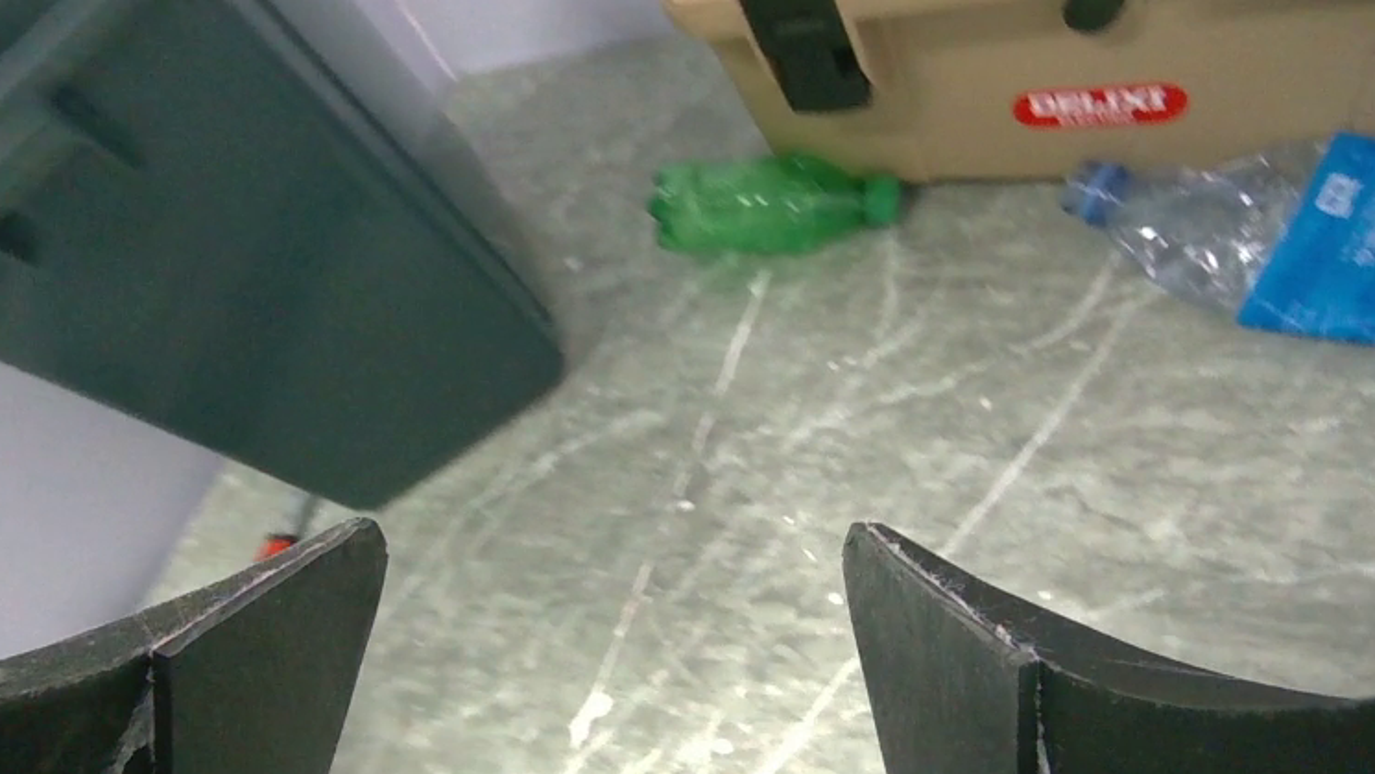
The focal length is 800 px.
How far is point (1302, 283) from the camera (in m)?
0.351
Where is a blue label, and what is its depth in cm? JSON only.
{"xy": [1333, 287], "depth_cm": 34.3}
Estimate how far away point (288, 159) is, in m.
0.395
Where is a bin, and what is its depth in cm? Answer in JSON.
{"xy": [925, 91], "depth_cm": 43.4}
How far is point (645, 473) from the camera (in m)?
0.513
